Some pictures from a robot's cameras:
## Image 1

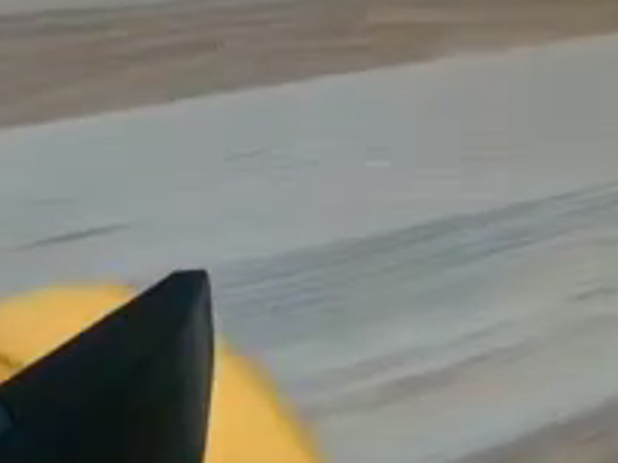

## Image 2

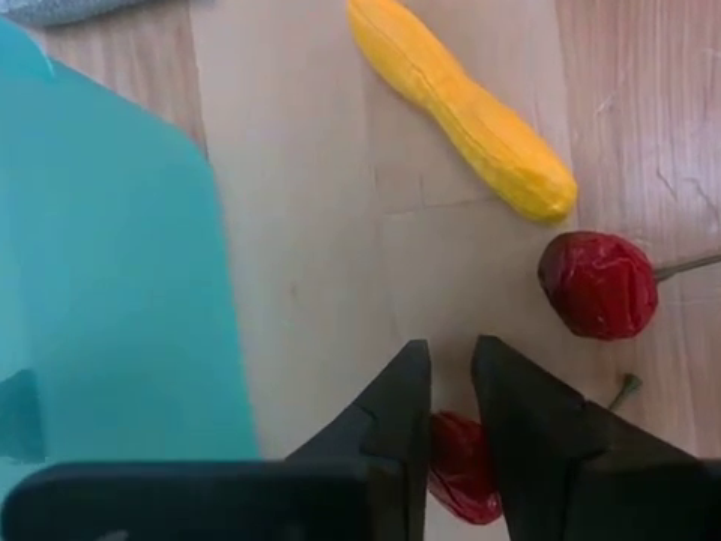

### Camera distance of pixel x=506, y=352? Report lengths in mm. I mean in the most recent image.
94

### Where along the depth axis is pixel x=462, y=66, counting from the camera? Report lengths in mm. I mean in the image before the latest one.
251

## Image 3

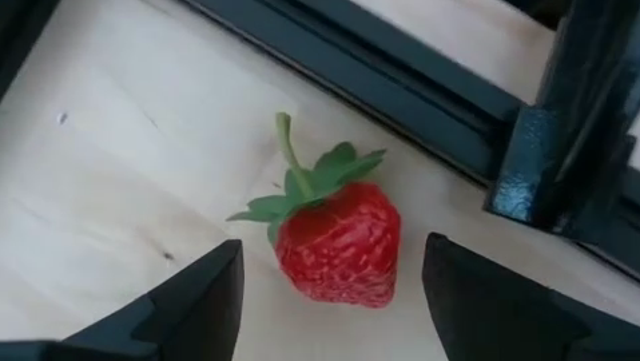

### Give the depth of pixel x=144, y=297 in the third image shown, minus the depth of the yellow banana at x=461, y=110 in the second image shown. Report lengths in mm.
-26

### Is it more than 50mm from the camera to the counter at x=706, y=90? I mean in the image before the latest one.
Yes.

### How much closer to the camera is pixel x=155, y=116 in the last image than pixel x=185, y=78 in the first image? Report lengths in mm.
110

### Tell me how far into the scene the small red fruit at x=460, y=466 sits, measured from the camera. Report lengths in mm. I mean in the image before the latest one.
93

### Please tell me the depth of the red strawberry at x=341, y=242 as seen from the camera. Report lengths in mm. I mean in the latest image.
99

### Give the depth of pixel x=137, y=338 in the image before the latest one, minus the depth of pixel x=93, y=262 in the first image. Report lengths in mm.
-121

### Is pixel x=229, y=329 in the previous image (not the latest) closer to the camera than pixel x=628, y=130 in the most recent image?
No.

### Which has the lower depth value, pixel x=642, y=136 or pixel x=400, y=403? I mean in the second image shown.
pixel x=400, y=403

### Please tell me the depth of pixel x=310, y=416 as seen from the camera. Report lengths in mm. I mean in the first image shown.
210

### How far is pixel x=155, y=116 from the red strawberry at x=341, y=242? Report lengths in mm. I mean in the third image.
67

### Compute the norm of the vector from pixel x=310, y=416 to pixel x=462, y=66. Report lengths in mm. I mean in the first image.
101

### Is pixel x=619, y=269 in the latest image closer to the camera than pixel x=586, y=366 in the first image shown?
Yes.

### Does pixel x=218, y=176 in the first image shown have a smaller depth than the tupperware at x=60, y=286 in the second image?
No.

